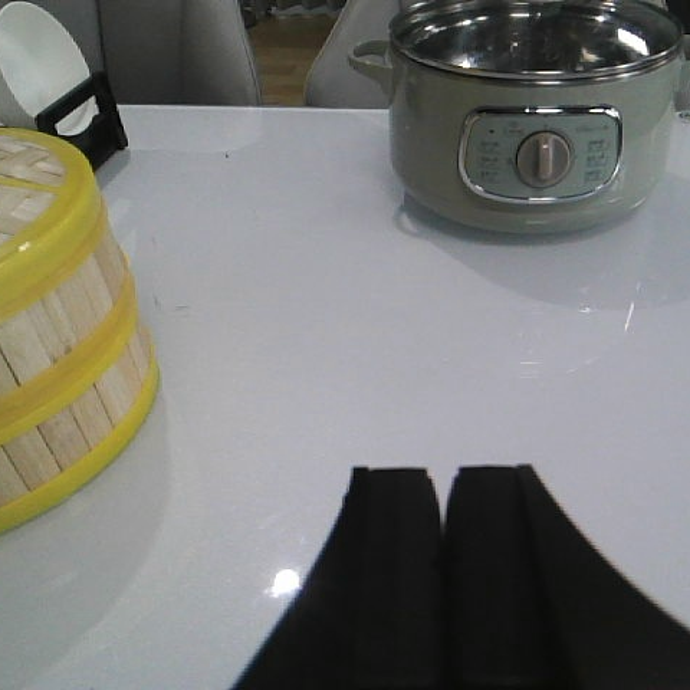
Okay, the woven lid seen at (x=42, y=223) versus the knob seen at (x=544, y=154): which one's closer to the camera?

The woven lid.

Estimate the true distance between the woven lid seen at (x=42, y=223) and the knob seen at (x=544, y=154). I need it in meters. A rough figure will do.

Roughly 0.33 meters.

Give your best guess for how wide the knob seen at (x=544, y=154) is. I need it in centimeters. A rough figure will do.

Roughly 4 centimeters.

